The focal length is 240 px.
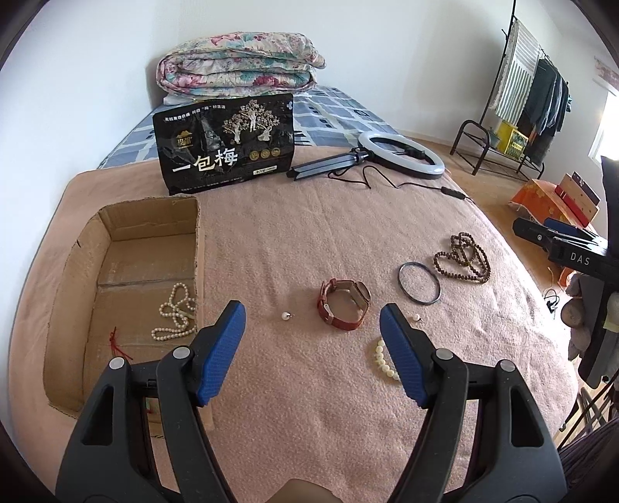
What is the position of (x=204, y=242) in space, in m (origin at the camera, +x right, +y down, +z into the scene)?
(-0.138, -0.002, 0.289)

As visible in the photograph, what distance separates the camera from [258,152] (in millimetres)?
381

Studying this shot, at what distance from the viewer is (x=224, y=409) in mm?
168

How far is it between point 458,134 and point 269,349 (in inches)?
82.65

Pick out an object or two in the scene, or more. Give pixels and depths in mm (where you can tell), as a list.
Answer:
- cream bead bracelet (381, 358)
- black snack bag (228, 143): 351 mm
- red-corded pendant (113, 339)
- loose pearl (285, 317): 242 mm
- red-strapped watch (342, 304): 266 mm
- pearl necklace (173, 313)

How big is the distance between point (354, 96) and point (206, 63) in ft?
3.540

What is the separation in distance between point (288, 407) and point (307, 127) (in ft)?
2.336

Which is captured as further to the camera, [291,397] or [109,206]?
[109,206]

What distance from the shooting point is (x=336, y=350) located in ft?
0.740

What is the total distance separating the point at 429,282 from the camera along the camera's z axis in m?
0.304

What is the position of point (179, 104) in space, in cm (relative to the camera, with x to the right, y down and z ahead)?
(-57.0, -60.4, 79.1)

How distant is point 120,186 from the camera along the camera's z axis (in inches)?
13.88

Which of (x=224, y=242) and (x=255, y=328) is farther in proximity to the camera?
(x=224, y=242)

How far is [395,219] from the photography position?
1.277 ft

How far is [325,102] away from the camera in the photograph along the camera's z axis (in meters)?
0.967

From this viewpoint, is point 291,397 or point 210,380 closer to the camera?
point 210,380

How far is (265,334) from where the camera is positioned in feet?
0.752

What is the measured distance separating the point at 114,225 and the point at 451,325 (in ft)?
1.566
